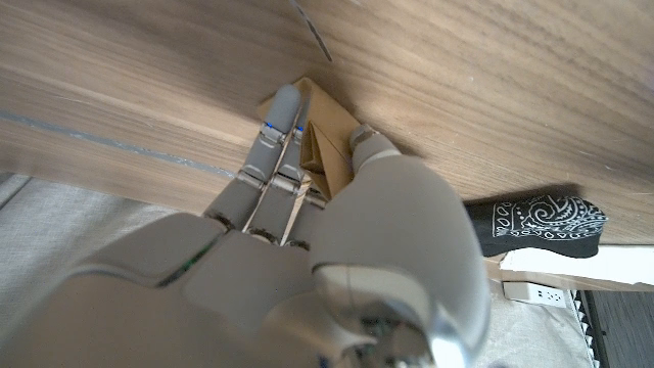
**In three-dimensional space, how far apart are the paper bag at <322, 144> and point <86, 84>? [inches]**
My estimate is 7.5 in.

**What is the distance between the camera and the paper bag at <322, 144>? [inches]**
Its depth is about 4.6 in.

**Does the camera see point <109, 238> at a greater distance than point <78, 27>?**
Yes

**depth of point <238, 89>
[inches]**
Somewhere near 5.9 in.

